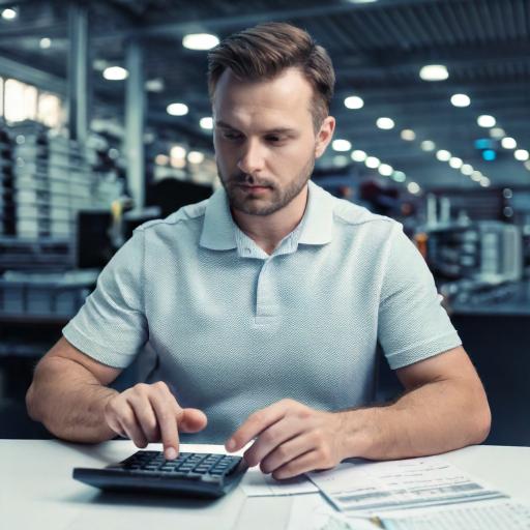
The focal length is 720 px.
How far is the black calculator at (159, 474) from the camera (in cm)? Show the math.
Endpoints: (73, 469), (240, 481)
True size: about 22.7 cm
Apparent size = sqrt((240 - 73)^2 + (481 - 469)^2) = 167 px
Depth = focal length * true size / apparent size = 720 * 22.7 / 167 = 97.9 cm
